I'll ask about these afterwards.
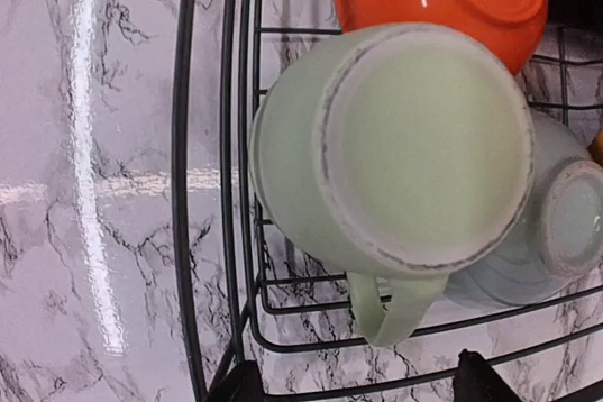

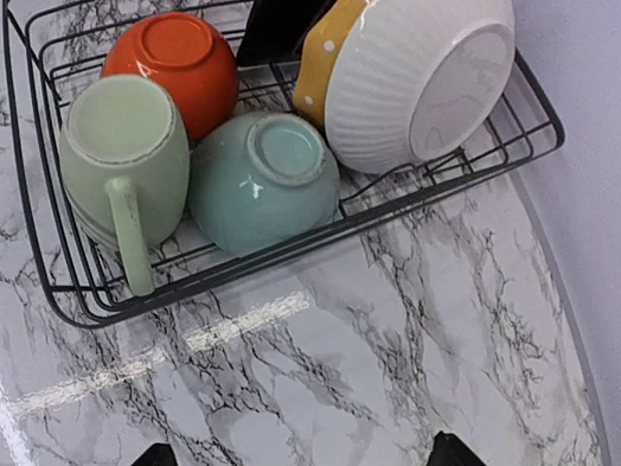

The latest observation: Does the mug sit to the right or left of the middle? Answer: left
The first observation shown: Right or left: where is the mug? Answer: right
